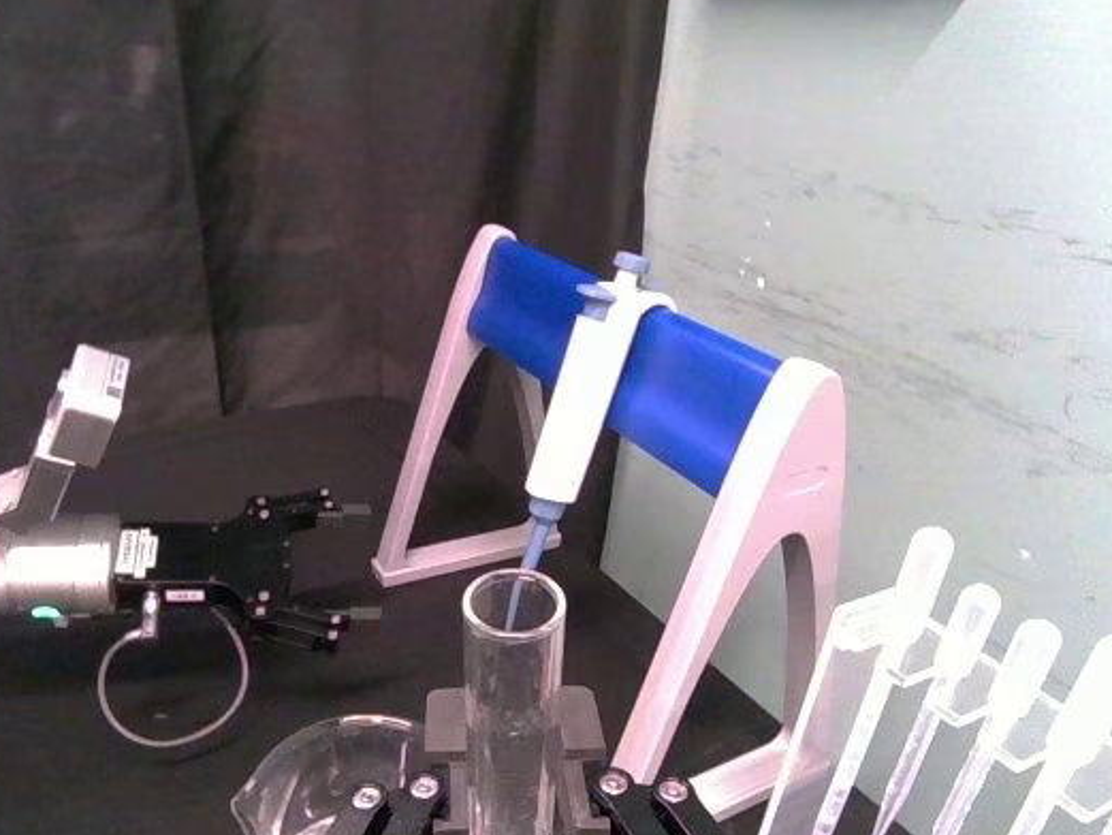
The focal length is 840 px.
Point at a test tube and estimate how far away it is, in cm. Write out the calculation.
Pixel: (513, 667)
Edge pixels: (466, 727), (558, 727)
Span in pixels = 558 - 466 = 92 px
Actual span ~ 1.5 cm
Depth = focal length * actual span / span in pixels = 840 * 1.5 / 92 = 13.7 cm
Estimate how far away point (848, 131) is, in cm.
73.8
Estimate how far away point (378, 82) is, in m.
0.84
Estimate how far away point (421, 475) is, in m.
0.63
